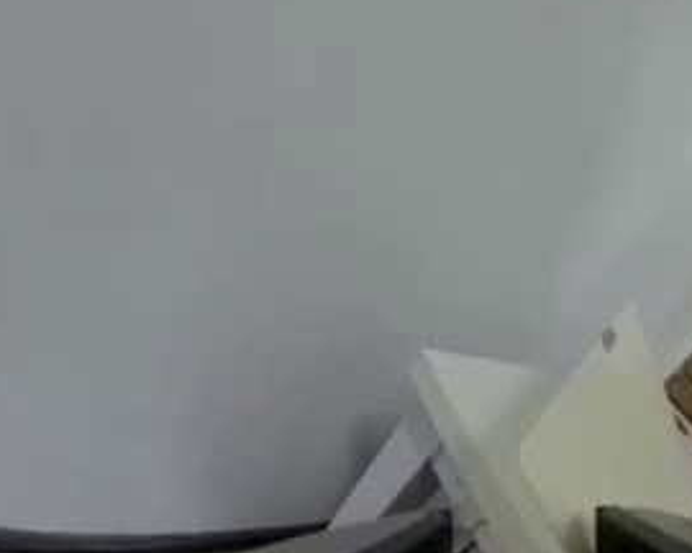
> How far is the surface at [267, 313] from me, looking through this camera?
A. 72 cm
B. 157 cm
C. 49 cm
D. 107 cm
C
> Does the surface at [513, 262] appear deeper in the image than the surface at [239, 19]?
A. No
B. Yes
B
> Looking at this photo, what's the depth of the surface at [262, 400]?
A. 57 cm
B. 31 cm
A
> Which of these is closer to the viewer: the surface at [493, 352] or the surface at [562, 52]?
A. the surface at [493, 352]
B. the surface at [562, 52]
B
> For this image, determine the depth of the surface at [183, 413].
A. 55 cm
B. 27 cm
A
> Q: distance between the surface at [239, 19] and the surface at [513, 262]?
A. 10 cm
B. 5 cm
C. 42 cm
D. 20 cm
C
